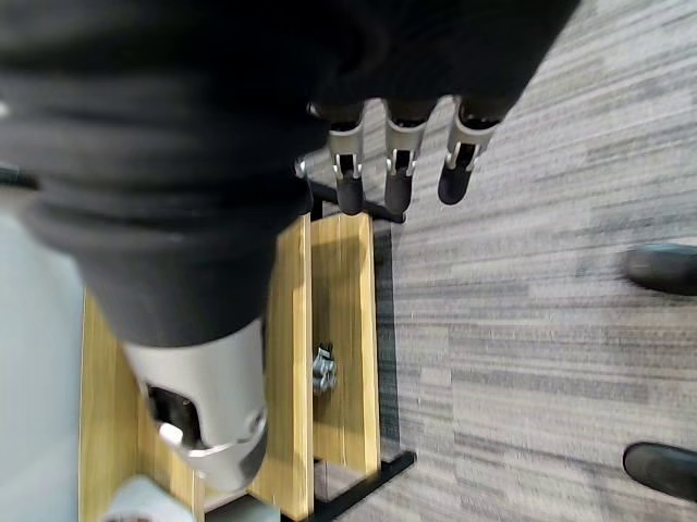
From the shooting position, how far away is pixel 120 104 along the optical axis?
42 mm

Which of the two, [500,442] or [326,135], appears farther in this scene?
[500,442]

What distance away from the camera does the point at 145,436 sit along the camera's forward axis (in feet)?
1.597

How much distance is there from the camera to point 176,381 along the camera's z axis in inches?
2.46

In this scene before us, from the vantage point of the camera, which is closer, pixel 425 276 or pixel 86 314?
pixel 86 314

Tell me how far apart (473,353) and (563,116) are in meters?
0.427

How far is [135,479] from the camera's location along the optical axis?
48.0cm

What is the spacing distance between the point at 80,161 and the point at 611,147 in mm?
677

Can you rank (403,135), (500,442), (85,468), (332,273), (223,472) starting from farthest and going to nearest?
(332,273) → (500,442) → (85,468) → (403,135) → (223,472)

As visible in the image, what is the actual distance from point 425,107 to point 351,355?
611 mm

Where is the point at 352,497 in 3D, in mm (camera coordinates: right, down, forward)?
(31, 353, 547)

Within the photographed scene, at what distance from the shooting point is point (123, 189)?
47 mm

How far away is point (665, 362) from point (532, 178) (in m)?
0.330

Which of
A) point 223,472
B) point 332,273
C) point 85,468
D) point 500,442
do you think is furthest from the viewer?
point 332,273

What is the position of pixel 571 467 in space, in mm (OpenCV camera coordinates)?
(367, 294, 527)

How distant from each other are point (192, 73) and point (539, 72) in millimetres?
736

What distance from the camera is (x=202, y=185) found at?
0.164ft

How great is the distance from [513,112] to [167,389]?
0.722 metres

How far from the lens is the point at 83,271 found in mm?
55

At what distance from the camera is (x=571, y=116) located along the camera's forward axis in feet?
1.815

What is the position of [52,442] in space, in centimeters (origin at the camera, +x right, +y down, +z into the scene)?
(-37.2, 22.0, 45.1)

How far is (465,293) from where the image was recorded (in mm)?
648

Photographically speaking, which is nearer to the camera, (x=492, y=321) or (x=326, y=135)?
(x=326, y=135)
